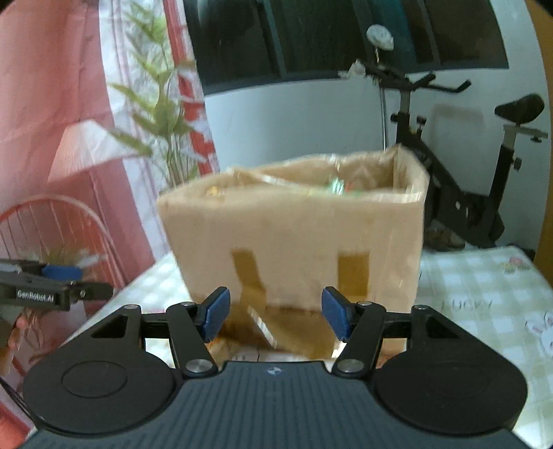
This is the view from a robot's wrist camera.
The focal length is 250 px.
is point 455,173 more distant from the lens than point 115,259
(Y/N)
Y.

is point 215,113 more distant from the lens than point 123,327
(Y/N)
Y.

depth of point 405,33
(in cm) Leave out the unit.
118.0

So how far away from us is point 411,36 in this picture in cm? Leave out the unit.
116.3

